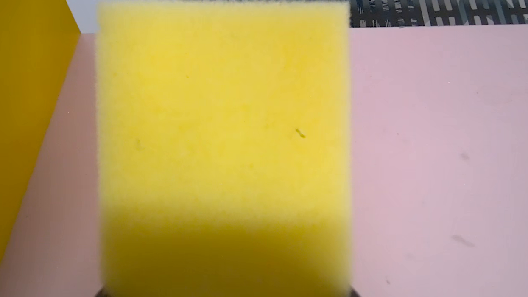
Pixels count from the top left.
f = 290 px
the yellow sponge @ (185, 86) up/down offset (gripper frame) ... 60 millimetres up
the yellow sponge @ (185, 86) left or right of hand ... Left
the yellow sponge @ (185, 86) offset from the jaw tips along pointing direction ... 9 millimetres
